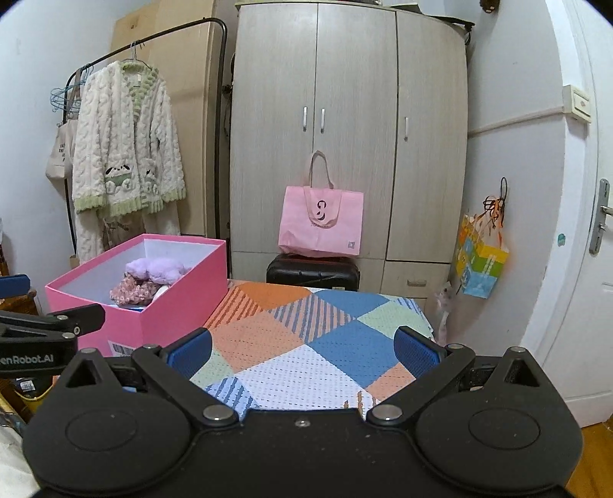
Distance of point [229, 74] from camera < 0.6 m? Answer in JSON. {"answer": false}
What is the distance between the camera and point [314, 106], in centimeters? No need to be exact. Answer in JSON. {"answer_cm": 104}
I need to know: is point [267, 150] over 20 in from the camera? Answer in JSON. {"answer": true}
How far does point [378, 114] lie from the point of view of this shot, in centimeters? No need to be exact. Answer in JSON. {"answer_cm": 104}
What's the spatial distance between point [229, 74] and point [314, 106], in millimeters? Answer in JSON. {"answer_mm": 598}
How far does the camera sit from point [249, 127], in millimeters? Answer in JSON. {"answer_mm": 1087}
